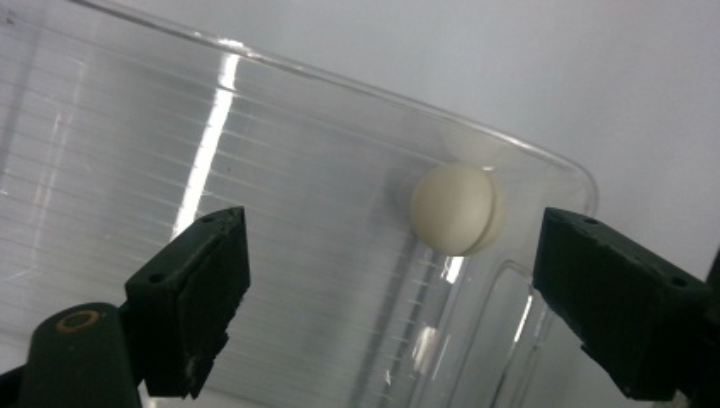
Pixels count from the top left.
What distance is there between the surface at (x=466, y=45) and the surface at (x=659, y=201)? A rough figure will do.
Answer: 13 cm
how far is the surface at (x=573, y=386) from the ball located at (x=454, y=208) in real life
A rough figure will do.
Answer: 14 cm
depth of the bin floor located at (x=172, y=153)
A rough figure will do.
Answer: 18 cm
From the camera, how far is the surface at (x=539, y=349)? A rough figure will do.
Answer: 20 cm
